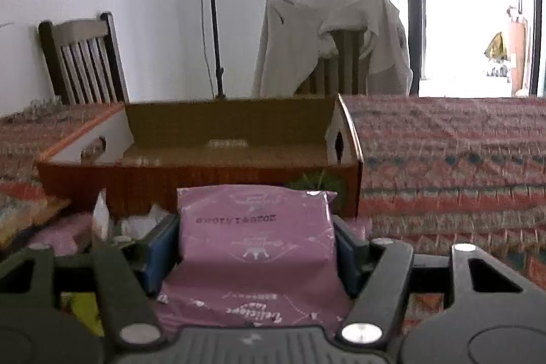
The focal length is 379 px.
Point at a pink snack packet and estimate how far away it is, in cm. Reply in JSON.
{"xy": [257, 224], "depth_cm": 12.3}
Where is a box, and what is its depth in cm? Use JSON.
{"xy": [201, 168], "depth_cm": 32.4}
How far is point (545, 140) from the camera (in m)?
0.47
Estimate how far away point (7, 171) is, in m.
0.51
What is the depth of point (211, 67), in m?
2.05
